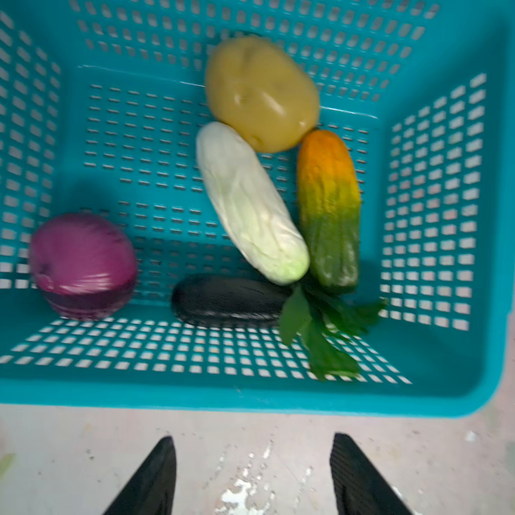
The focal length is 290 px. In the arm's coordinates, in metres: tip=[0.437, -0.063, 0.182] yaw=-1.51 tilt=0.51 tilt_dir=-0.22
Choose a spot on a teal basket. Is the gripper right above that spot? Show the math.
Teal basket: pixel (164, 401)
Going straight down, the gripper lands at: (231, 379)
Error right in the image ≈ -0.037 m
Error up in the image ≈ -0.008 m
Image right, in the arm's axes = (cos(yaw), sin(yaw)) = (cos(-1.51), sin(-1.51)) = (0.061, -0.998)
Image up, in the arm's axes = (-sin(yaw), cos(yaw)) = (0.998, 0.061)
Move = error right · image right + error up · image up = -0.037 · (0.061, -0.998) + (-0.008) · (0.998, 0.061) = (-0.010, 0.036) m
New position = tip + move = (0.437, -0.063) + (-0.010, 0.036) = (0.427, -0.027) m
Length of the move = √((-0.010)² + 0.036²) = 0.037 m
Lined up (within 0.02 m)? 0.037 ≥ 0.02, so no
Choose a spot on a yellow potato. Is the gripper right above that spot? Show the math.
Yellow potato: pixel (262, 93)
Going straight down, the gripper lands at: (231, 379)
Error right in the image ≈ 0.026 m
Error up in the image ≈ 0.180 m
Image right, in the arm's axes = (cos(yaw), sin(yaw)) = (cos(-1.51), sin(-1.51)) = (0.061, -0.998)
Image up, in the arm's axes = (-sin(yaw), cos(yaw)) = (0.998, 0.061)
Move = error right · image right + error up · image up = 0.026 · (0.061, -0.998) + 0.180 · (0.998, 0.061) = (0.181, -0.015) m
New position = tip + move = (0.437, -0.063) + (0.181, -0.015) = (0.618, -0.078) m
Length of the move = √(0.181² + (-0.015)²) = 0.182 m
Lined up (within 0.02 m)? 0.182 ≥ 0.02, so no
